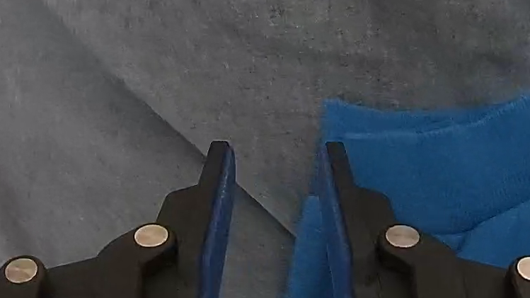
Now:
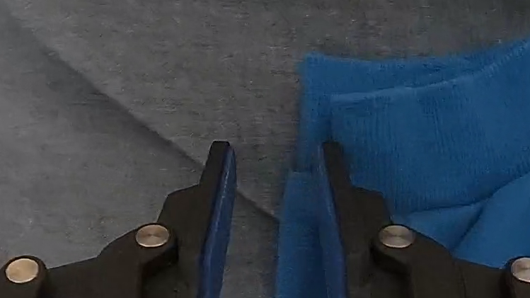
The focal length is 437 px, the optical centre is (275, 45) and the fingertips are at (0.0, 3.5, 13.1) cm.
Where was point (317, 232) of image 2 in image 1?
[324, 244]
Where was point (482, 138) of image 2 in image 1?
[471, 178]
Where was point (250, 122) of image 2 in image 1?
[278, 153]
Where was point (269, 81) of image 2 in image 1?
[296, 121]
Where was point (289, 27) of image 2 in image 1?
[316, 78]
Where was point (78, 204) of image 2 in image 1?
[127, 208]
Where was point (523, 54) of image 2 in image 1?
[511, 112]
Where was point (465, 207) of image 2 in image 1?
[453, 235]
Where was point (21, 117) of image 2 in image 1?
[83, 132]
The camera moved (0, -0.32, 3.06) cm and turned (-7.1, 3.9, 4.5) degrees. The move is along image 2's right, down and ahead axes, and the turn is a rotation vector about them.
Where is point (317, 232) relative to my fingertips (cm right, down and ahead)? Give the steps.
Match in image 1: (324, 244)
Lens distortion: too large to triangulate
Estimated depth ≈ 11.6 cm
Right of the camera ≈ 1.2 cm
Down from the camera ≈ 5.3 cm
Offset = (right, down, depth) - fingertips = (1.2, 5.3, 11.6) - (0.0, 3.5, 13.1) = (1.2, 1.8, -1.5) cm
Is that point where the fingertips would close? maybe
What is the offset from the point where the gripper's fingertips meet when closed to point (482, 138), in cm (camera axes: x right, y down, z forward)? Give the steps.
Match in image 1: (471, 178)
Lens distortion: noticeable, but triangulation still works here
Corrected for the turn = (471, 178) rotated by (7.1, -3.9, -4.5) degrees = (439, 104)
Shift in x = 439 - 482 = -43 px
Pixels from centre = 439 - 275 = 164 px
Depth = (focal length · move right - pixels from centre · move ahead) / shift = (437 · 0 - 164 · 3.06) / (-43) = (0 - 501.84) / (-43) = -501.84 / (-43) = 11.7 cm
Right of the camera ≈ 6.1 cm
Down from the camera ≈ 2.7 cm
Offset = (right, down, depth) - fingertips = (6.1, 2.7, 11.7) - (0.0, 3.5, 13.1) = (6.1, -0.8, -1.4) cm
Is that point where the fingertips would close? no
